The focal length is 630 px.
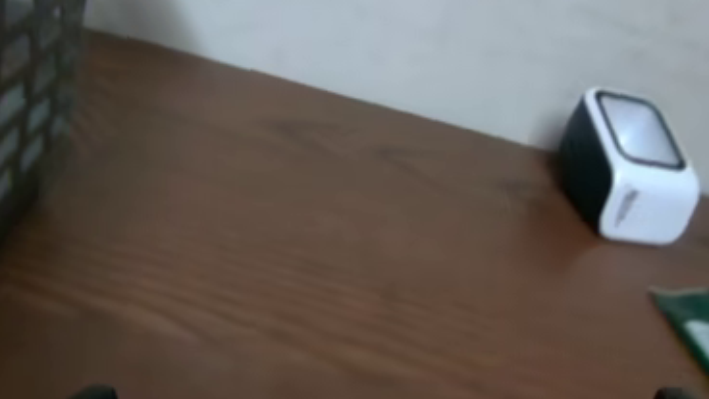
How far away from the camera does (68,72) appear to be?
1.123ft

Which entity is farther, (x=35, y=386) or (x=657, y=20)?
(x=657, y=20)

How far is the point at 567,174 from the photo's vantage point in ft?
1.832

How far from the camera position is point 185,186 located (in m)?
0.420

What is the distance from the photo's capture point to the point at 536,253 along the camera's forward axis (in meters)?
0.462

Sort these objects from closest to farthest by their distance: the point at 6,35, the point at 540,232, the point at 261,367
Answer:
the point at 6,35, the point at 261,367, the point at 540,232

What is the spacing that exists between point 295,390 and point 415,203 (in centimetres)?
21.0

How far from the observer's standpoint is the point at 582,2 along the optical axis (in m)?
0.550

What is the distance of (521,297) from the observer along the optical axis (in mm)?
413

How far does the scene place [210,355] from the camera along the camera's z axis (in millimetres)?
308

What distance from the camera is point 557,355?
1.230 ft

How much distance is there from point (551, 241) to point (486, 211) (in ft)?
0.184

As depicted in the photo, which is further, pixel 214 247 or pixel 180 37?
pixel 180 37

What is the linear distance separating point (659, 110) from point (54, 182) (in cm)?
48.5

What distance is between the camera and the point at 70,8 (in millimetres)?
313

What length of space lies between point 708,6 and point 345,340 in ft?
1.501

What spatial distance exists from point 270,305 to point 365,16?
31.8cm

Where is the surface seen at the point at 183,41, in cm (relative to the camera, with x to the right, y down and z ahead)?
(-15.8, -14.7, 58.8)

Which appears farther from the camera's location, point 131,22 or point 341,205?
point 131,22

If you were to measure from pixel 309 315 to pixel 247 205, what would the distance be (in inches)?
4.08

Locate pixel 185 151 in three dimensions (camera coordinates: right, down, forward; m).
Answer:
(-0.121, -0.034, 0.454)

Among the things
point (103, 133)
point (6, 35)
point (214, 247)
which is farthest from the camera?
point (103, 133)

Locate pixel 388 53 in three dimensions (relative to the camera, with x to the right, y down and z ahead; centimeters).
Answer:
(3.2, -13.6, 58.4)
